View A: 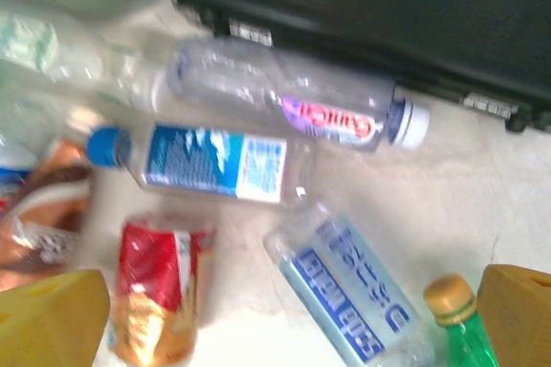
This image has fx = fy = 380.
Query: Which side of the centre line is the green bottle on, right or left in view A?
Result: Right.
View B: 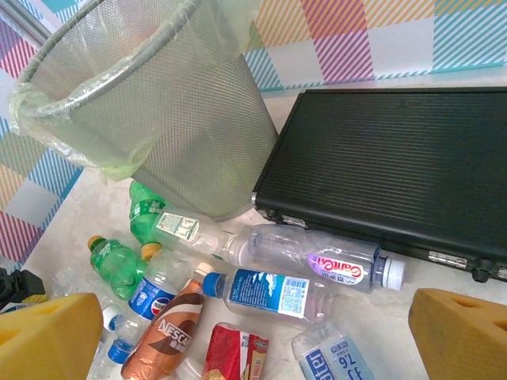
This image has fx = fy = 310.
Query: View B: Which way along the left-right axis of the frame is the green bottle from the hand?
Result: Left.
